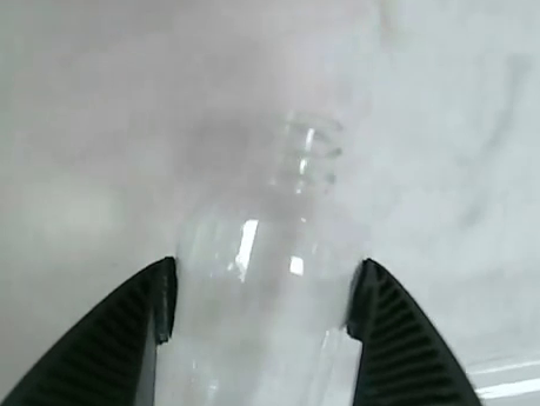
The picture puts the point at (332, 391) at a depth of 16 centimetres.
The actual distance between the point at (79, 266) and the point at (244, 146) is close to 6 centimetres.
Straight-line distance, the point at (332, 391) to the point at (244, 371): 3 centimetres.
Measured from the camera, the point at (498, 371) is 16 centimetres away.
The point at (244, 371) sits 16 centimetres from the camera.
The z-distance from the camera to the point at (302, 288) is 15 centimetres.
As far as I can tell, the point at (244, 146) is 14 centimetres from the camera.
